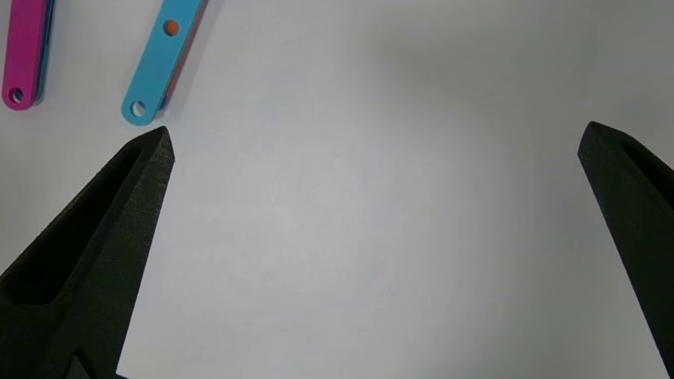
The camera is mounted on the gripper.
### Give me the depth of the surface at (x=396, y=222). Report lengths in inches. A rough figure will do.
Approximately 12 inches.

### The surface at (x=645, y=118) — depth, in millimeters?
About 284 millimeters from the camera.

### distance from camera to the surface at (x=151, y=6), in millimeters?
That's 306 millimeters.

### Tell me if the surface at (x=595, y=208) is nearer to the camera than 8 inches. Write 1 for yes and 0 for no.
0

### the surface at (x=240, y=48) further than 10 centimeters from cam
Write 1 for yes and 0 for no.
1

